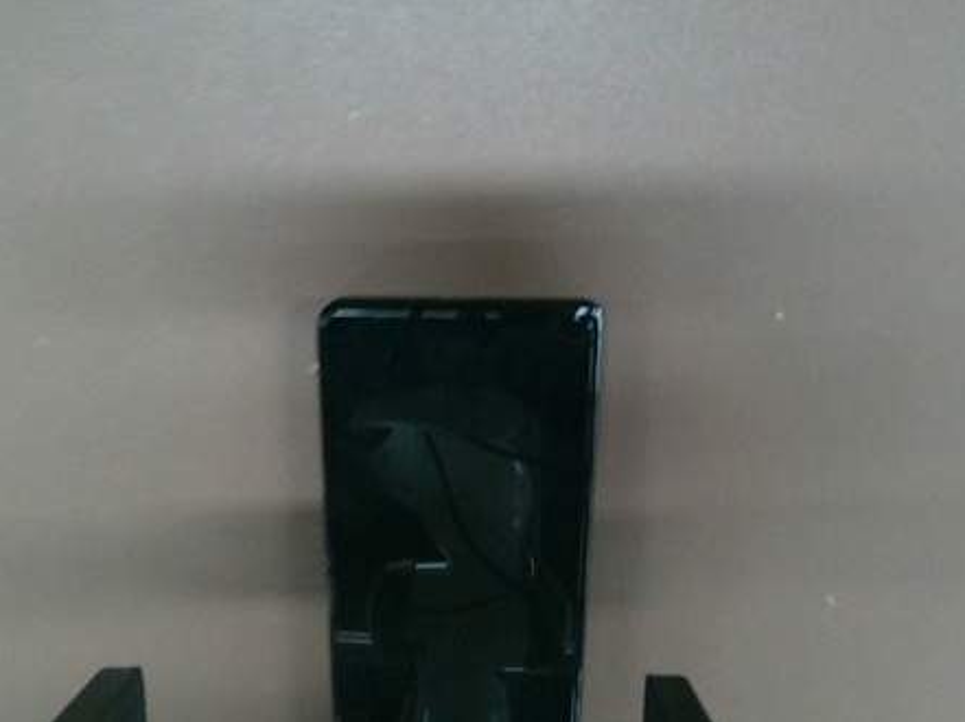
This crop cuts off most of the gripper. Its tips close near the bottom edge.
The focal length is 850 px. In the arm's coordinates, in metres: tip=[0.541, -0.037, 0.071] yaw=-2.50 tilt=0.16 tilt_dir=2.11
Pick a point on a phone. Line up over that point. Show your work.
Phone: at (458, 539)
Where the gripper would land: (418, 550)
Error right in the picture: about 0.010 m
Error up in the picture: about 0.004 m
Picture right, in the arm's axes = (cos(yaw), sin(yaw)) = (cos(-2.50), sin(-2.50)) = (-0.801, -0.598)
Picture up, in the arm's axes = (-sin(yaw), cos(yaw)) = (0.598, -0.801)
Move = error right * picture right + error up * picture up = 0.010 * (-0.801, -0.598) + 0.004 * (0.598, -0.801) = (-0.006, -0.009) m
New position = tip + move = (0.541, -0.037) + (-0.006, -0.009) = (0.535, -0.046) m
Distance to move = sqrt((-0.006)^2 + (-0.009)^2) = 0.011 m
Already lined up (within 0.02 m)? 0.011 < 0.02, so yes
